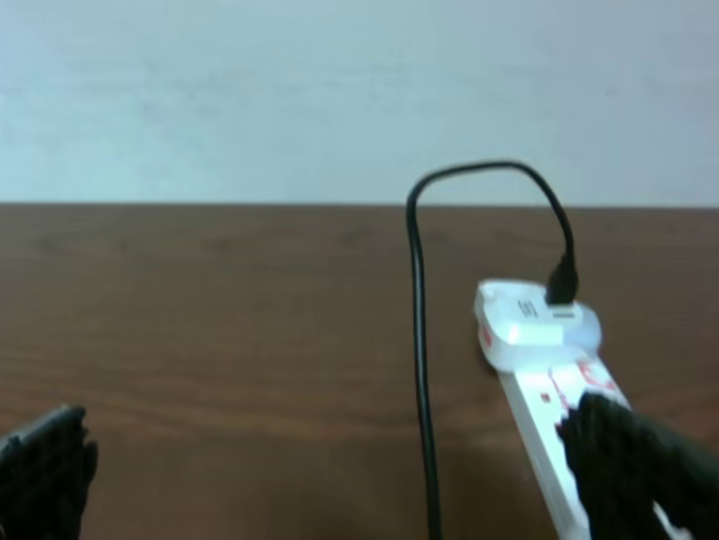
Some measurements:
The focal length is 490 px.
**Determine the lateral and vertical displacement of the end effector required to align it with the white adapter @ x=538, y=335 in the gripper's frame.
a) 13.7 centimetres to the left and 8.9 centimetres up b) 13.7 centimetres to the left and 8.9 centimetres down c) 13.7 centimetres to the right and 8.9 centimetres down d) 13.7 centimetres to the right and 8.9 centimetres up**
c) 13.7 centimetres to the right and 8.9 centimetres down

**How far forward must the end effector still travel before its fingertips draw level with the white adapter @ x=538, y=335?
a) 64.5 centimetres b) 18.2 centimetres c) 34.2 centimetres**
b) 18.2 centimetres

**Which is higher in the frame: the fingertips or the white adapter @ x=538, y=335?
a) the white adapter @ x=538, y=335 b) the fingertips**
a) the white adapter @ x=538, y=335

